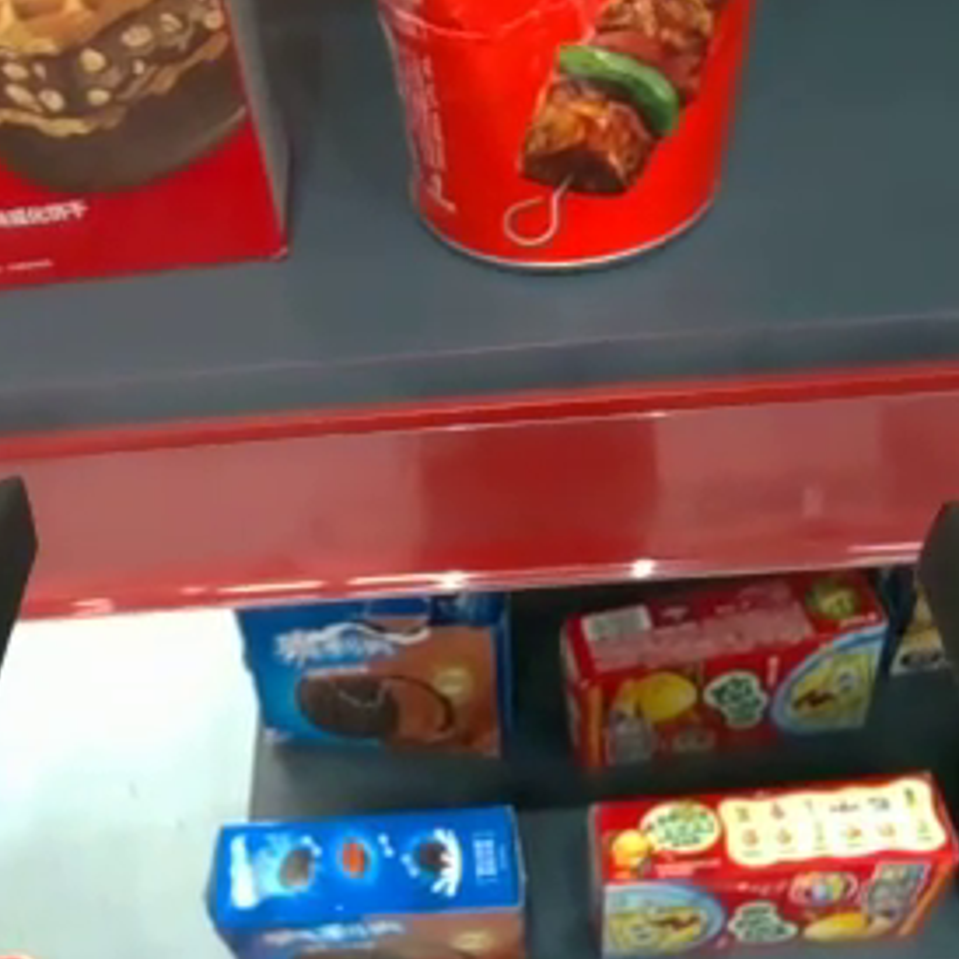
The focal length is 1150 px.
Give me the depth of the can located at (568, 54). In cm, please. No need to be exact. 20 centimetres, roughly.
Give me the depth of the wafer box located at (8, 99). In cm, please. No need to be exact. 22 centimetres, roughly.
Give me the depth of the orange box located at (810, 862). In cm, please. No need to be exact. 49 centimetres, roughly.
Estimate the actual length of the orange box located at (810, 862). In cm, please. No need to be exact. My estimate is 15 centimetres.
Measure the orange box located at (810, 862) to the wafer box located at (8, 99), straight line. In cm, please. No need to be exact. approx 43 centimetres
